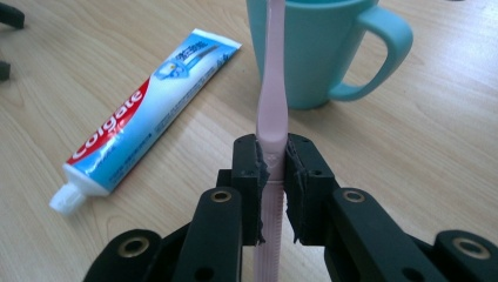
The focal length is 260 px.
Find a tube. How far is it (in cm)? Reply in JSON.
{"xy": [98, 167], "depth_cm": 17.7}
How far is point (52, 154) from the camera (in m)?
0.224
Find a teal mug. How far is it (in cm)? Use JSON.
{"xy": [327, 24], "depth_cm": 13.9}
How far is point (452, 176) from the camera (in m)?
0.182
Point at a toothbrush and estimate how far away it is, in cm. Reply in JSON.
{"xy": [271, 126], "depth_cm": 8.5}
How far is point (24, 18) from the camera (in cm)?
32.5
